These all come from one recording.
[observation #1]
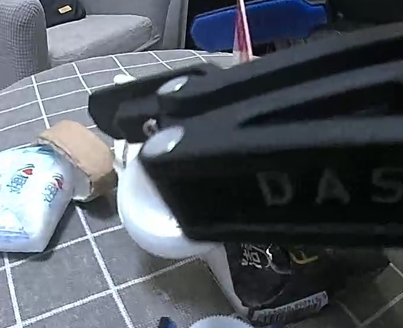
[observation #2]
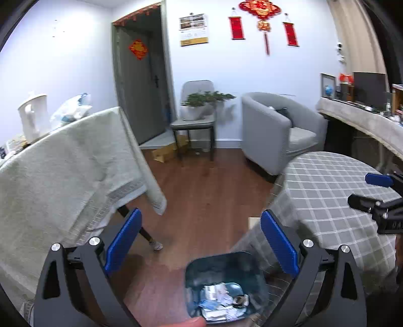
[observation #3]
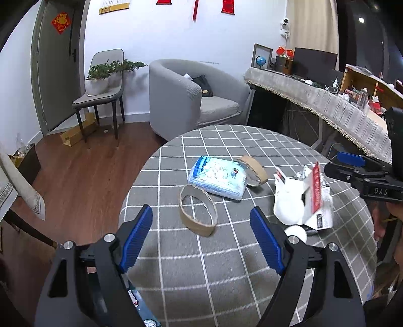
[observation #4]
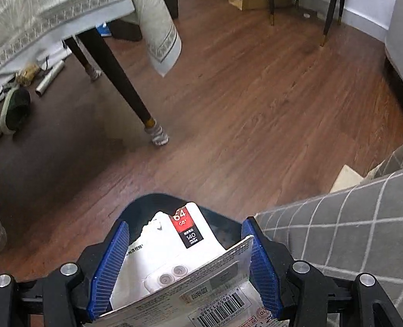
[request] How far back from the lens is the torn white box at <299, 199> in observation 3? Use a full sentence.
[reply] The distance between the lens and the torn white box at <299, 199> in observation 3 is 6.7 inches.
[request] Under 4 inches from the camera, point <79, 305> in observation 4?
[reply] yes
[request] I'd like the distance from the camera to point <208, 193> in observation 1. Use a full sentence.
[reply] The camera sees point <208, 193> in observation 1 at a depth of 2.1 inches.
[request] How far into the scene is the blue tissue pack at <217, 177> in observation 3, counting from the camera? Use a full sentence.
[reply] The camera is separated from the blue tissue pack at <217, 177> in observation 3 by 7.8 inches.
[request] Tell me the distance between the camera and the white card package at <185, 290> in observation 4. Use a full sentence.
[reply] The photo places the white card package at <185, 290> in observation 4 at a depth of 3.6 inches.
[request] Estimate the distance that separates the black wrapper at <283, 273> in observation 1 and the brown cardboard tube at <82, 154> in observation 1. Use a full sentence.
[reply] A string stretched from the black wrapper at <283, 273> in observation 1 to the brown cardboard tube at <82, 154> in observation 1 would measure 3.9 inches.
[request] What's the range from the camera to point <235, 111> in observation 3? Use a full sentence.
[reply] Measured from the camera, point <235, 111> in observation 3 is 45.7 inches away.
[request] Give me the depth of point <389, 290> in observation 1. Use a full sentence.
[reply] Point <389, 290> in observation 1 has a depth from the camera of 5.6 inches.
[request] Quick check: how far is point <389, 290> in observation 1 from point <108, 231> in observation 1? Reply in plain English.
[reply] Straight-line distance, point <389, 290> in observation 1 to point <108, 231> in observation 1: 5.2 inches.
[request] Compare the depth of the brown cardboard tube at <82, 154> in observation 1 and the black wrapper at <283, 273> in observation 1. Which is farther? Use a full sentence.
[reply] Between the black wrapper at <283, 273> in observation 1 and the brown cardboard tube at <82, 154> in observation 1, the one that lies farther from the camera is the brown cardboard tube.
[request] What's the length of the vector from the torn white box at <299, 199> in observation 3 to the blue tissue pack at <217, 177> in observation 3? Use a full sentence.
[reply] The segment joining the torn white box at <299, 199> in observation 3 and the blue tissue pack at <217, 177> in observation 3 has a length of 4.5 inches.
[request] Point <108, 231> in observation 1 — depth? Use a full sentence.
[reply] Point <108, 231> in observation 1 lies at roughly 6.4 inches from the camera.
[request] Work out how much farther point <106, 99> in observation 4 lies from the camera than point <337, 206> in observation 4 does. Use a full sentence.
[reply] The extra depth of point <106, 99> in observation 4 over point <337, 206> in observation 4 is 27.6 inches.
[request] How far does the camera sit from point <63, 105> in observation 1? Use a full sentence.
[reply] The camera depth at point <63, 105> in observation 1 is 10.3 inches.
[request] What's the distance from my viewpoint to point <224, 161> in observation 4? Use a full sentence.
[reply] Point <224, 161> in observation 4 has a depth from the camera of 26.4 inches.
